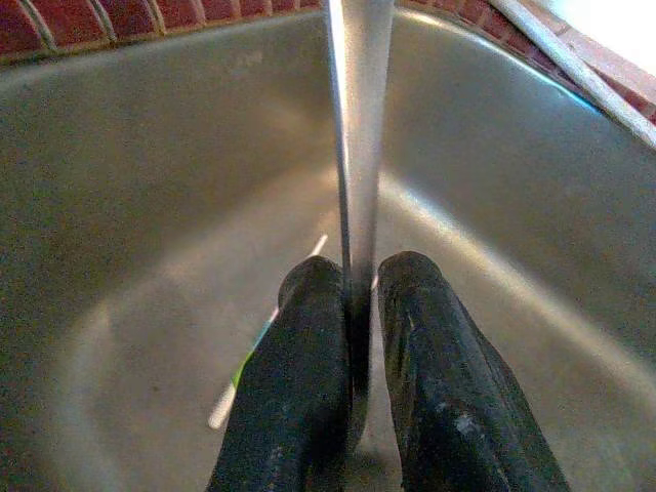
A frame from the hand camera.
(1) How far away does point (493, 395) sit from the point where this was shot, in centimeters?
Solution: 5.7 cm
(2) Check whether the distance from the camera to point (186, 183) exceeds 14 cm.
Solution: yes
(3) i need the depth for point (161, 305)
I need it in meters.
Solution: 0.251 m
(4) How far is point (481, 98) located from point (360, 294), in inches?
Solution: 9.4 in
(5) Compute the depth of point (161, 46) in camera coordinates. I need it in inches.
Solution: 6.1 in
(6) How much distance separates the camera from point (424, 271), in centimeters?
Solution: 8.3 cm
